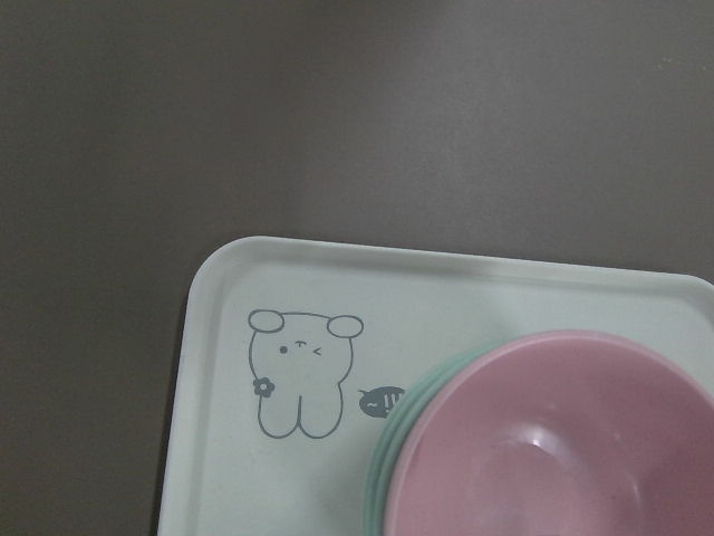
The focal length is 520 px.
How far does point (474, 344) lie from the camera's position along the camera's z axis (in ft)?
0.917

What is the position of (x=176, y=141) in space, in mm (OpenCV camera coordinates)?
(-100, -71, 286)

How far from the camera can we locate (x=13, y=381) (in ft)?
0.807

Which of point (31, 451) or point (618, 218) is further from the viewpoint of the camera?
point (618, 218)

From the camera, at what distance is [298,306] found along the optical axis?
0.271 metres

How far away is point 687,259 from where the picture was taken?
1.030ft

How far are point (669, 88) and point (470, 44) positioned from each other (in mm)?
139

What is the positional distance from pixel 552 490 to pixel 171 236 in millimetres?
227

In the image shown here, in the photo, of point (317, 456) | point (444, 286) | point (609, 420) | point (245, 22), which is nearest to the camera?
point (609, 420)

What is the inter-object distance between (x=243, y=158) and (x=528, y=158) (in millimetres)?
169

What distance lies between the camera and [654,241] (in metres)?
0.313

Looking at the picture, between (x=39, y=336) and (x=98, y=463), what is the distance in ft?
0.224

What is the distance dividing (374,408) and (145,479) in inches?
4.48

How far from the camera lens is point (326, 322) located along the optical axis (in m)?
0.272

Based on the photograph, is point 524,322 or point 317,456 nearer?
point 317,456

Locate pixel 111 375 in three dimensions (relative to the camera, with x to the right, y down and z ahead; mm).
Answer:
(-120, 51, 253)

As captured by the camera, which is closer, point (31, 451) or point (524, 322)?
point (31, 451)

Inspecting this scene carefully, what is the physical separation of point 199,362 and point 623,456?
0.673 ft

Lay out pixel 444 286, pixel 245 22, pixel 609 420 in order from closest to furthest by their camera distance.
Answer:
pixel 609 420
pixel 444 286
pixel 245 22

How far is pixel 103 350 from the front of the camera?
25.5cm

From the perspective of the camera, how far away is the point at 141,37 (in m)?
0.298

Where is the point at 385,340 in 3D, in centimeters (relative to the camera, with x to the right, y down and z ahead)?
(1.5, 3.6, 27.4)

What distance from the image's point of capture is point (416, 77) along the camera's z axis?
1.039 feet
